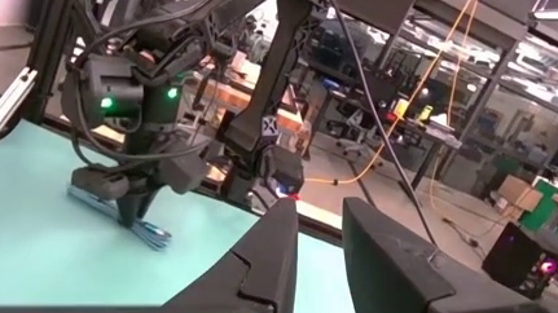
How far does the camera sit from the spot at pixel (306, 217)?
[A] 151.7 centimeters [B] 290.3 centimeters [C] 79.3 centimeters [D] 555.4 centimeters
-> C
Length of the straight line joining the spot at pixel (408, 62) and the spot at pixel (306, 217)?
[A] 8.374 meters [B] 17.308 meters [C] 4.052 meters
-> C
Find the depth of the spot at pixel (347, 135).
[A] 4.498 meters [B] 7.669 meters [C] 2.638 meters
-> A
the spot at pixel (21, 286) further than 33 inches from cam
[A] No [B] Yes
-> A
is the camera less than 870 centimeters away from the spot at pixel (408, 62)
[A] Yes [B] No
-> A
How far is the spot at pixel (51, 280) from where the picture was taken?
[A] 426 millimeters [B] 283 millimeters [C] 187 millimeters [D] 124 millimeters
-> A
